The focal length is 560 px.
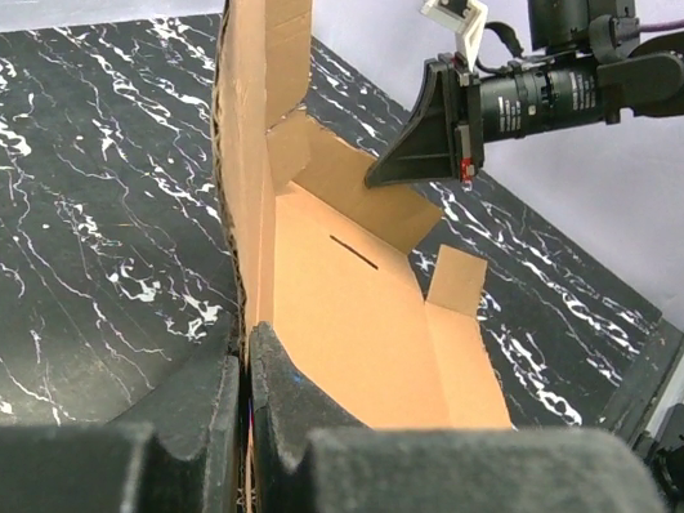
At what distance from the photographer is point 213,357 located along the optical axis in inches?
4.31

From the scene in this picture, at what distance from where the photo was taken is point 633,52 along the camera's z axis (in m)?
0.445

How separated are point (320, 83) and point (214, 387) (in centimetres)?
74.3

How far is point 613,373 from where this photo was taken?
1.994 ft

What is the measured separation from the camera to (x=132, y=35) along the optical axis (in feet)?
2.221

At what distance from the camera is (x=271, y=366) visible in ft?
0.343

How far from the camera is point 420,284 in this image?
572 millimetres

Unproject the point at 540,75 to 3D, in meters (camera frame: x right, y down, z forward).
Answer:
(0.156, -0.145, 0.476)

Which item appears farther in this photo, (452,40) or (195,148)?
(452,40)

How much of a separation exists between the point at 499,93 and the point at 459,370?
226 mm

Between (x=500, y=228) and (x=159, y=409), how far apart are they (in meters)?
0.671

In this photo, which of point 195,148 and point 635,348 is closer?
point 195,148

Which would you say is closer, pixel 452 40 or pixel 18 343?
pixel 18 343

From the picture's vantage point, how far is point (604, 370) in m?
0.607

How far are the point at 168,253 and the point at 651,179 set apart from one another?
0.580 metres

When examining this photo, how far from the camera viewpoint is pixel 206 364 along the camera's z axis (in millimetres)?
104

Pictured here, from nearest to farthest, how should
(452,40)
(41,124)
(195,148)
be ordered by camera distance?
(41,124)
(195,148)
(452,40)

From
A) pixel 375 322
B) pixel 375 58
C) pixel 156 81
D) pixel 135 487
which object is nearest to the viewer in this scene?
pixel 135 487

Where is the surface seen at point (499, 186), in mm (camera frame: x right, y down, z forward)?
(206, -94, 788)

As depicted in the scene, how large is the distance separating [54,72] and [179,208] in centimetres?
23.0

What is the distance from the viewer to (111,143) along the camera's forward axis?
1.723 feet

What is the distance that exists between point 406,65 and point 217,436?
85.1 cm

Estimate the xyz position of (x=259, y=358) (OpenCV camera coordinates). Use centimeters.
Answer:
(-1.7, 2.0, 11.0)
